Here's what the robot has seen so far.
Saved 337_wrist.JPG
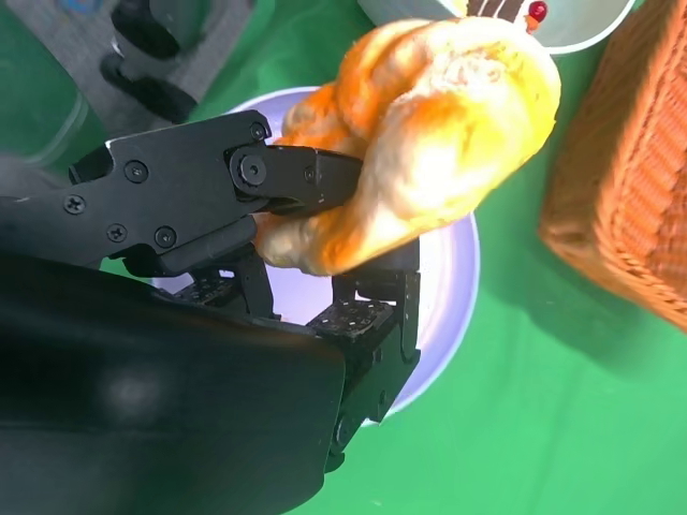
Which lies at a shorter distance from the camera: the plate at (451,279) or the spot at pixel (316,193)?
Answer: the spot at pixel (316,193)
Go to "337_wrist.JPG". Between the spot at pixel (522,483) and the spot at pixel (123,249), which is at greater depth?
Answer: the spot at pixel (522,483)
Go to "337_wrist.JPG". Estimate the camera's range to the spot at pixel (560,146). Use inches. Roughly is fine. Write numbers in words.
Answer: thirteen inches
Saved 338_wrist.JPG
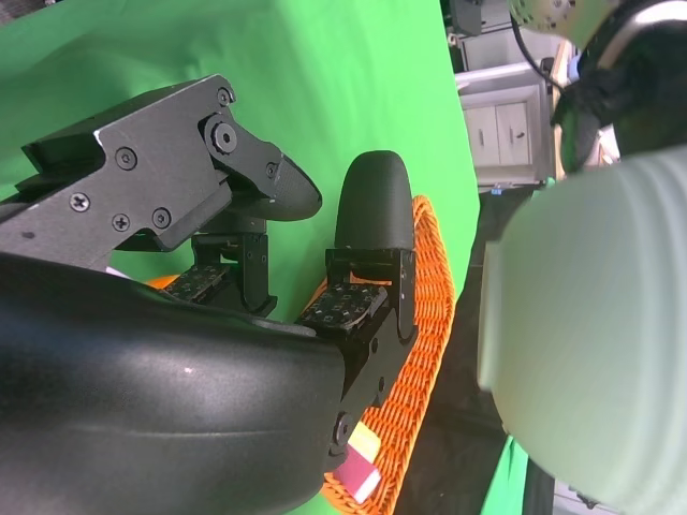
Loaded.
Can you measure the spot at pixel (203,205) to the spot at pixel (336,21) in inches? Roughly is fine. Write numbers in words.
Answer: sixteen inches
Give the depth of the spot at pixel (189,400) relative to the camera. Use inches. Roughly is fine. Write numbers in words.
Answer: three inches
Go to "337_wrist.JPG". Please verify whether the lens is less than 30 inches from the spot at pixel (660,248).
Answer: yes
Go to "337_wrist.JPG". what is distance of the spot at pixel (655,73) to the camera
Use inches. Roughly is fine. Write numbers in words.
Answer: ten inches
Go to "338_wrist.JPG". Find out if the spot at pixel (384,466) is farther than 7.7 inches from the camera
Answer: yes
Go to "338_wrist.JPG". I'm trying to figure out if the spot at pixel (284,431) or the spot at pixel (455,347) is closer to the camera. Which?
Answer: the spot at pixel (284,431)
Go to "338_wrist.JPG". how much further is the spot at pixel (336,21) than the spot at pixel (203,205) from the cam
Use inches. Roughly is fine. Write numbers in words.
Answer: thirteen inches
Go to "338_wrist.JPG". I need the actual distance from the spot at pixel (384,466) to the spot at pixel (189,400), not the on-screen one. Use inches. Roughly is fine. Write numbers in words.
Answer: fifteen inches
